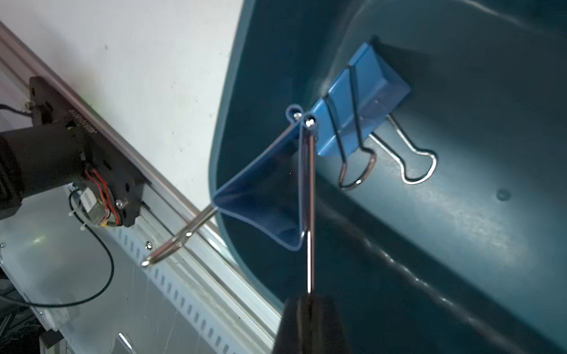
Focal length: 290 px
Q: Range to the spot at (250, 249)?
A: 16.2 cm.
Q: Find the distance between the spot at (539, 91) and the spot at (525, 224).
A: 5.8 cm.
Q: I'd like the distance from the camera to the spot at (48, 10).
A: 32.0 cm.
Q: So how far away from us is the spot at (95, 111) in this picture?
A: 32.7 cm.
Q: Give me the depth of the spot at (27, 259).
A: 62.0 cm.
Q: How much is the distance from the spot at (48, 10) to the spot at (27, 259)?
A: 48.1 cm.
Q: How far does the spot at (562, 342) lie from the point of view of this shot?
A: 13.7 cm.
